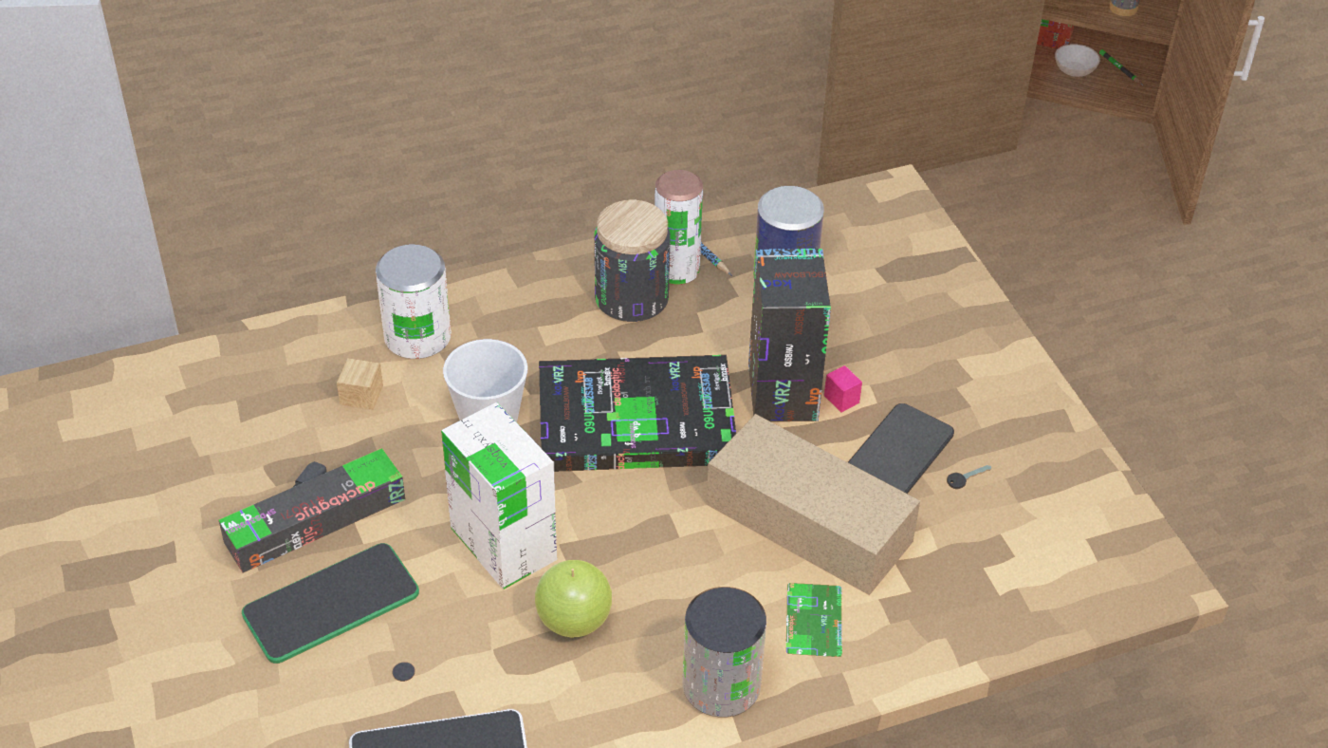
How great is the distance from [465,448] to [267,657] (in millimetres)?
274

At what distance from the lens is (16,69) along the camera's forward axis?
230.7cm

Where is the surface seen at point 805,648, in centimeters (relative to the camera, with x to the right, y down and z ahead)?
(13.7, 26.4, 181.3)

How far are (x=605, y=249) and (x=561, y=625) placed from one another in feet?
1.53

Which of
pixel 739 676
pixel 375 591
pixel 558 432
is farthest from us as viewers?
pixel 558 432

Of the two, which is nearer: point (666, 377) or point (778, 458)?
point (778, 458)

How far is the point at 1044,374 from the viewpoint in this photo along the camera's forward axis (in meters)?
2.08

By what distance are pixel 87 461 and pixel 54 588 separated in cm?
16.6

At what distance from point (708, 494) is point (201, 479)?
525mm

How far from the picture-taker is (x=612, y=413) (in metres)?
2.00

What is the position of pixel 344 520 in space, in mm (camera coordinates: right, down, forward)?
(-322, 148, 1903)

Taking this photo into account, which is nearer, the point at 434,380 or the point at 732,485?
the point at 732,485

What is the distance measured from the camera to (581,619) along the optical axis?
1.78 meters

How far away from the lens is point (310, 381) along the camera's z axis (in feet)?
6.73

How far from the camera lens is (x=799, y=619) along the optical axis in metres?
1.84

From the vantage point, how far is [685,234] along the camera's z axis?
211.0 cm

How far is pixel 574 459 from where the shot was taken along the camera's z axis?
1956 millimetres
